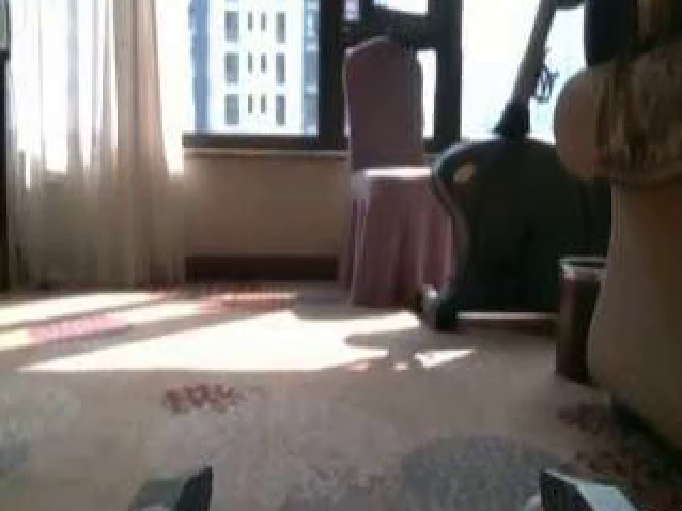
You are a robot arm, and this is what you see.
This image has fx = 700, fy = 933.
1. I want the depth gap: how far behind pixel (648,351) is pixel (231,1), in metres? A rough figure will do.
2.0 m
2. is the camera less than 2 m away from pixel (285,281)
No
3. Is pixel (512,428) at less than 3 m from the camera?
Yes
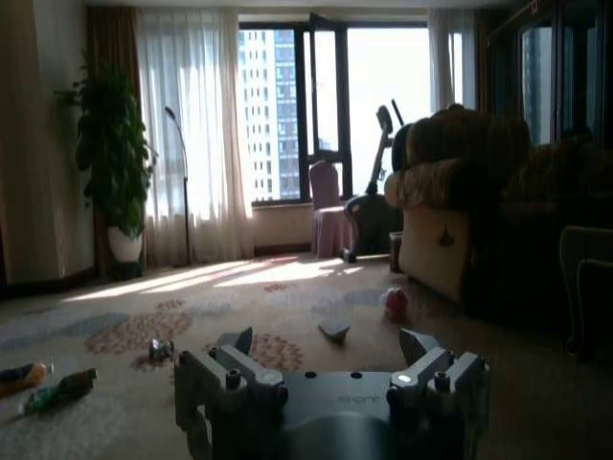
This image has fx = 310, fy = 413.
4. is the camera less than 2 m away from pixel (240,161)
No
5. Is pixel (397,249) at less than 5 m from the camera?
Yes
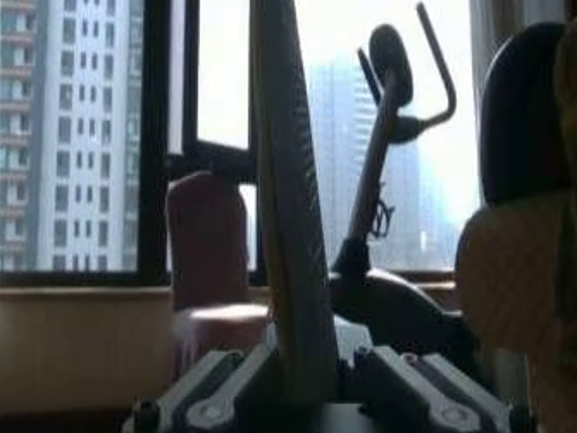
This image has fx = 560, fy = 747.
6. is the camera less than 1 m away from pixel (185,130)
No
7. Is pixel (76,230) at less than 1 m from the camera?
No
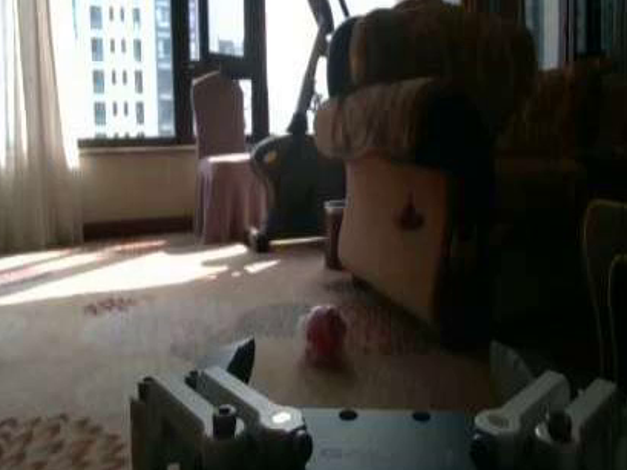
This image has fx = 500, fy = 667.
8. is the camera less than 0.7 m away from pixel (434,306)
No
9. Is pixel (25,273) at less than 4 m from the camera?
Yes
